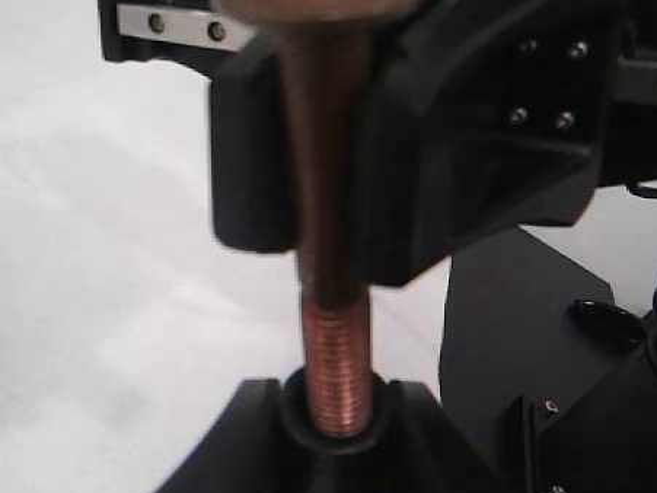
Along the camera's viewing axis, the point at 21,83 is 41.4 cm out.
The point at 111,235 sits 35.9 cm from the camera.
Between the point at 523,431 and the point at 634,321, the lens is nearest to the point at 523,431.
